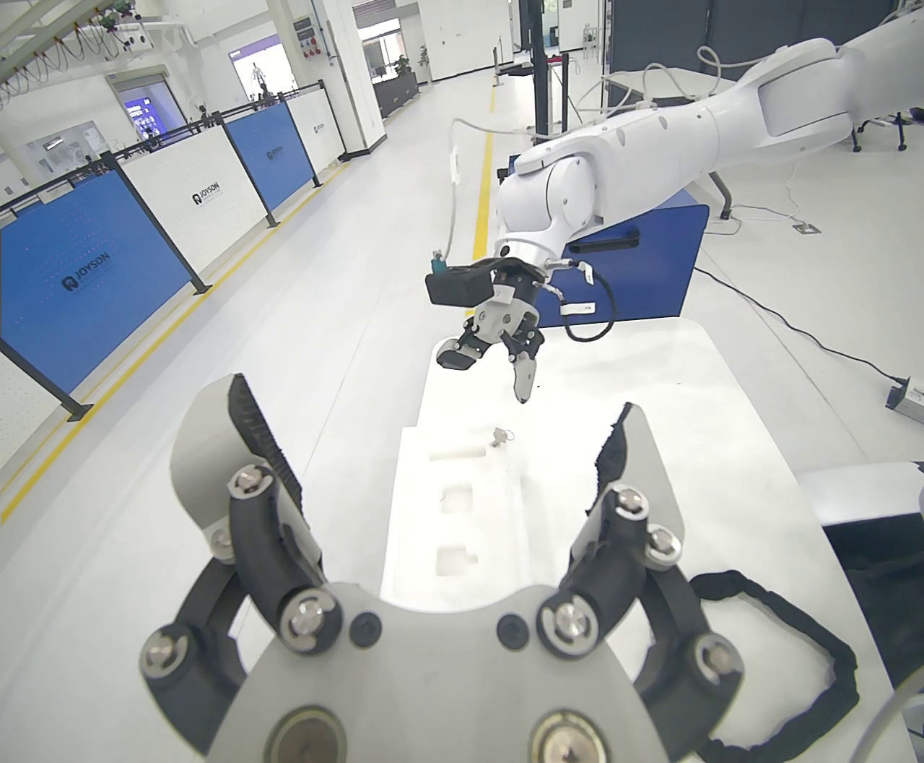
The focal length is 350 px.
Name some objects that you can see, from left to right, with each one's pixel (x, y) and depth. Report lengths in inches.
1. white partition panel: [198, 188], 118.9 in
2. blue partition panel: [268, 141], 152.5 in
3. white partition panel: [315, 124], 187.4 in
4. white table: [492, 492], 20.6 in
5. white partition panel: [573, 18], 191.1 in
6. blue partition panel: [651, 279], 30.2 in
7. white table: [659, 85], 77.8 in

